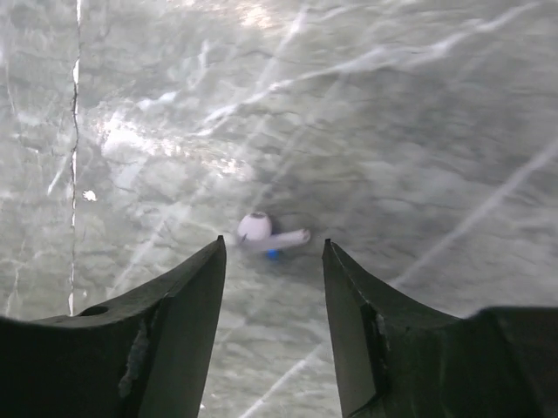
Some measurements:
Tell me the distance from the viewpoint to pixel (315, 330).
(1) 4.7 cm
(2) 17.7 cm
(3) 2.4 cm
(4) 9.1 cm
(2)
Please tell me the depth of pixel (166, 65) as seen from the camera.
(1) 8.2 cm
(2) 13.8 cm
(2)
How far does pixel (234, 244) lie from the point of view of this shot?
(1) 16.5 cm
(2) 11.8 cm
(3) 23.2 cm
(1)
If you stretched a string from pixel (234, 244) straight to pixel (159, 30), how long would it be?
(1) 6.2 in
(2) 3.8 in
(2)
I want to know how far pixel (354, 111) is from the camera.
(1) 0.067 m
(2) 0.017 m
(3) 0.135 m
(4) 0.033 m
(3)
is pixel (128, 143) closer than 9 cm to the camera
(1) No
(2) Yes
(1)
